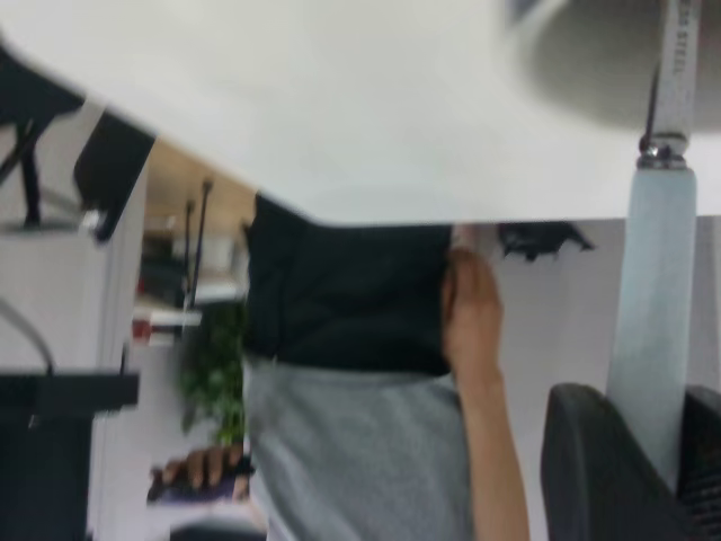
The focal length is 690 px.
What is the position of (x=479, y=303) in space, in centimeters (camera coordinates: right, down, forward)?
(13.4, 3.0, 82.8)

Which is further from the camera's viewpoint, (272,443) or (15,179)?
(15,179)

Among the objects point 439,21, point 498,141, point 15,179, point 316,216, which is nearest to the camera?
point 439,21

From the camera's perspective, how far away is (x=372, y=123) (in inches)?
16.16

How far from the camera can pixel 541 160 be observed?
46.2 centimetres

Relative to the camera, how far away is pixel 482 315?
82.8 cm

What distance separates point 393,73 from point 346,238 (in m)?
0.579

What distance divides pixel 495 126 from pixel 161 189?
133.96 inches

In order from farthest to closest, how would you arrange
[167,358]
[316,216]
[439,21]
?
1. [167,358]
2. [316,216]
3. [439,21]

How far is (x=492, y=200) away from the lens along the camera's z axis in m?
0.568

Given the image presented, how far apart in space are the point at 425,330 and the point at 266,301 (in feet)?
0.729

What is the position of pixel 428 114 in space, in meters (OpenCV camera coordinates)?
(0.034, -0.093, 0.391)

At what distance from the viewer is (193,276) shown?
14.044 feet

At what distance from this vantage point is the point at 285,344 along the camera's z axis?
0.927 meters

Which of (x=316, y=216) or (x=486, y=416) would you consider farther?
(x=486, y=416)

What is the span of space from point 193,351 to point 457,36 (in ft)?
15.149

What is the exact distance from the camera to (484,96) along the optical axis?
362 mm

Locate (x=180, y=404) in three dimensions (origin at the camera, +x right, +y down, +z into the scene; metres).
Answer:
(-1.244, 0.834, 4.609)

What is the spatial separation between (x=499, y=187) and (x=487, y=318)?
32.5 cm

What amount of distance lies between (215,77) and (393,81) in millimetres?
91

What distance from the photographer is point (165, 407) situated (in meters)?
4.466

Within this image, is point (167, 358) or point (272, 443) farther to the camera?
point (167, 358)

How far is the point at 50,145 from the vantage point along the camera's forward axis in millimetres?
1971
